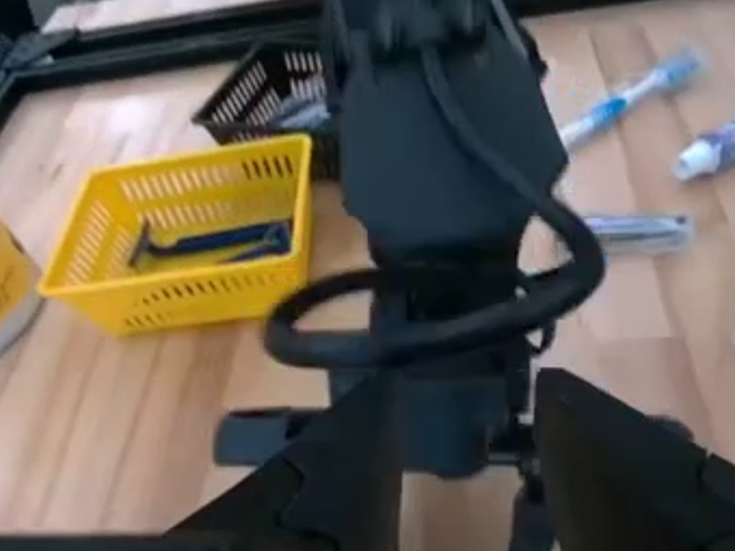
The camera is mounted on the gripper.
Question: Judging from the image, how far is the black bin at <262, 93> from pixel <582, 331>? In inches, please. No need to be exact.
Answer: Roughly 13in

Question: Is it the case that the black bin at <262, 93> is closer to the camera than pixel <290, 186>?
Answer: No

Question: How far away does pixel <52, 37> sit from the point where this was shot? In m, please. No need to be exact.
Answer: Roughly 0.72m

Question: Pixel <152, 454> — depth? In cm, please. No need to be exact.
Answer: Roughly 38cm

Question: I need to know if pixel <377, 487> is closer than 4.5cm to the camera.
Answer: No

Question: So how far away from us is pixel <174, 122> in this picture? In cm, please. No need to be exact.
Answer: Roughly 60cm

